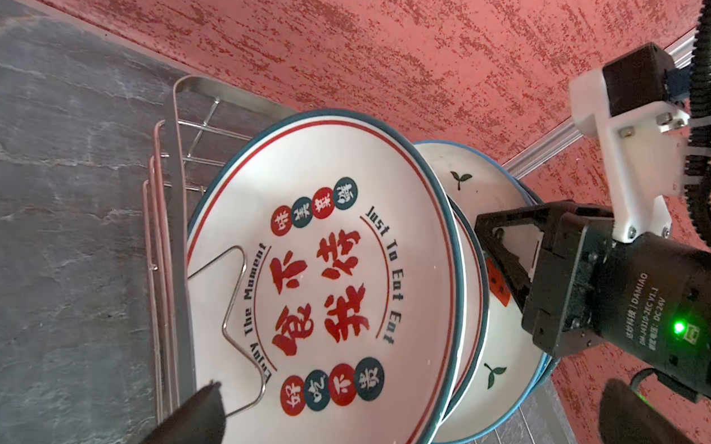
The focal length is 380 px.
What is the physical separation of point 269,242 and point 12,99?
0.202 m

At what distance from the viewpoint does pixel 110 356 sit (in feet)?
0.850

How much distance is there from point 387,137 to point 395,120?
1.281 ft

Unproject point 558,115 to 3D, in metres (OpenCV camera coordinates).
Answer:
(0.390, -0.190, 0.662)

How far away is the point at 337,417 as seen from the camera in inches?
8.00

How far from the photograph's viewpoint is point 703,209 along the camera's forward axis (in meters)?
0.150

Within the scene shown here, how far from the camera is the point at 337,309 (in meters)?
0.216

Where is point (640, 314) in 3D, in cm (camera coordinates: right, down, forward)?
(12.7, 3.9, 15.5)

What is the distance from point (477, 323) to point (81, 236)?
0.261m

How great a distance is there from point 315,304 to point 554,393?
54.6 centimetres

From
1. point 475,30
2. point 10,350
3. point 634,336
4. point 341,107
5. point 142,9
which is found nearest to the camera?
point 634,336

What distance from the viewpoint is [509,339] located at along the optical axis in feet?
0.895

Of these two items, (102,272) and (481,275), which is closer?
(481,275)

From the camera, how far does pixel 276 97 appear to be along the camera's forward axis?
0.496 m

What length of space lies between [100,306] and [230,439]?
11.6cm

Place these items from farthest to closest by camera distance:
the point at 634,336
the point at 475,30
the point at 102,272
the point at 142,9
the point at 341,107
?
the point at 341,107
the point at 475,30
the point at 142,9
the point at 102,272
the point at 634,336

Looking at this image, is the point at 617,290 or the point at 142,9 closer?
the point at 617,290

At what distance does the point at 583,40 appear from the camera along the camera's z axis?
19.73 inches

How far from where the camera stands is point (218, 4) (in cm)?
37.9

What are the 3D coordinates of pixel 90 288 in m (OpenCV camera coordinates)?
(-0.162, 0.037, 0.269)

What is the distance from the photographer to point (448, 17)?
1.401 ft

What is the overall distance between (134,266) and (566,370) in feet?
2.250

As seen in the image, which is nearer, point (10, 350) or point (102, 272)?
point (10, 350)
